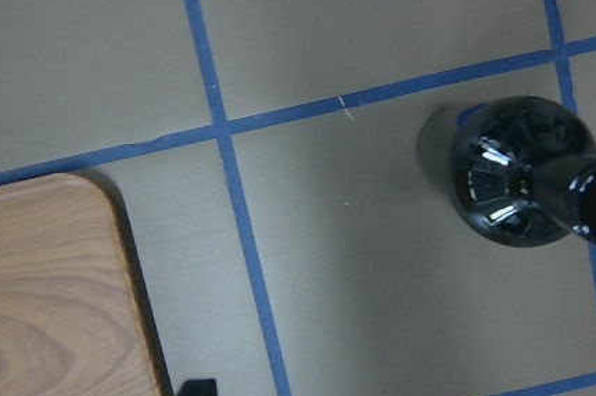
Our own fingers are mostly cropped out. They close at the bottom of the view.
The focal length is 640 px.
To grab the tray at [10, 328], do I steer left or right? left
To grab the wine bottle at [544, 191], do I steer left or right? right
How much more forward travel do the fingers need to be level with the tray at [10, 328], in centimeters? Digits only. 28.1
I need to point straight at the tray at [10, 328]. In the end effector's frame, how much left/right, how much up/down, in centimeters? 25.8 to the left, then 8.9 down
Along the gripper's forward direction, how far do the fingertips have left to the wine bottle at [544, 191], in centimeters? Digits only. 8.7
